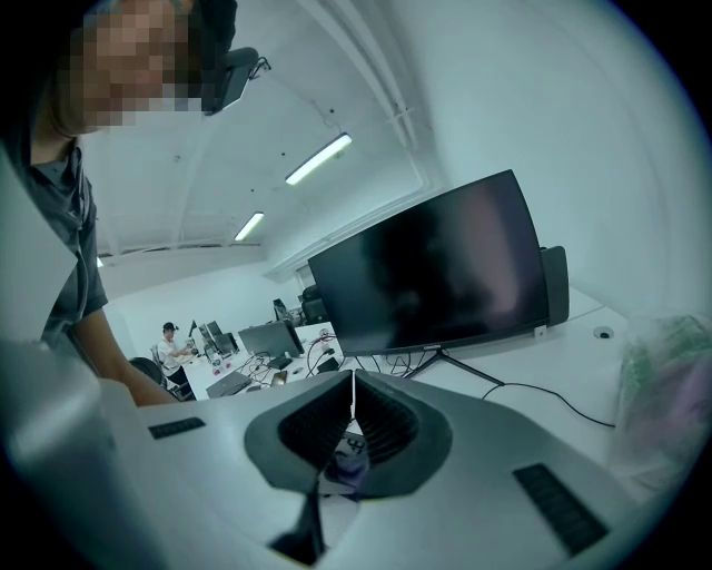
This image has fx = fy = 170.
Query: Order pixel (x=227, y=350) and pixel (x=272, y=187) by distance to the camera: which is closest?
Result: pixel (x=227, y=350)
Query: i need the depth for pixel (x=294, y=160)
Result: 2.45 meters
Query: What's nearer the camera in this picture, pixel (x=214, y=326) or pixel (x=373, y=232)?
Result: pixel (x=373, y=232)
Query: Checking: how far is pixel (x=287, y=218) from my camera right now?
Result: 3.85 meters
